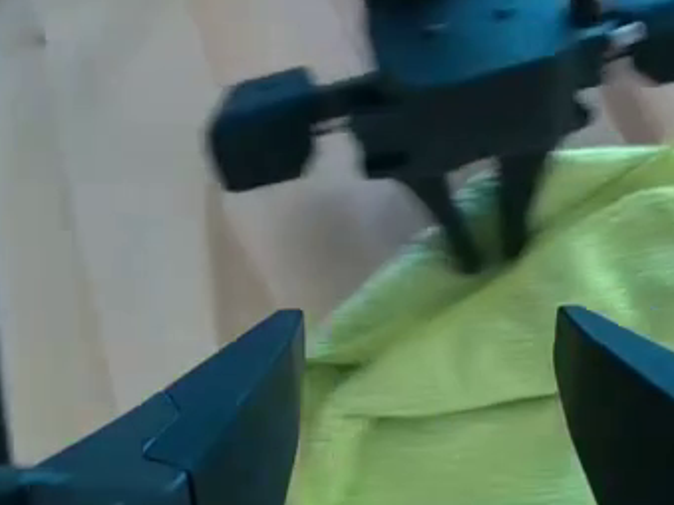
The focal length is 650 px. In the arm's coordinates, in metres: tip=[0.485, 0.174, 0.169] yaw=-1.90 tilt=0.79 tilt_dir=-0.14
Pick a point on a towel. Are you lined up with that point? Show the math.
Towel: pixel (440, 494)
Spot straight below the gripper: (471, 432)
Gap right in the picture ≈ -0.013 m
Gap up in the picture ≈ -0.023 m
Picture right, in the arm's axes = (cos(yaw), sin(yaw)) = (cos(-1.90), sin(-1.90)) = (-0.323, -0.946)
Picture up, in the arm's axes = (-sin(yaw), cos(yaw)) = (0.946, -0.323)
Move = gap right × picture right + gap up × picture up = -0.013 × (-0.323, -0.946) + (-0.023) × (0.946, -0.323) = (-0.018, 0.020) m
New position = tip + move = (0.485, 0.174) + (-0.018, 0.020) = (0.467, 0.194) m
Distance to move = √((-0.018)² + 0.020²) = 0.027 m
Lined up (within 0.02 m)? 0.027 ≥ 0.02, so no
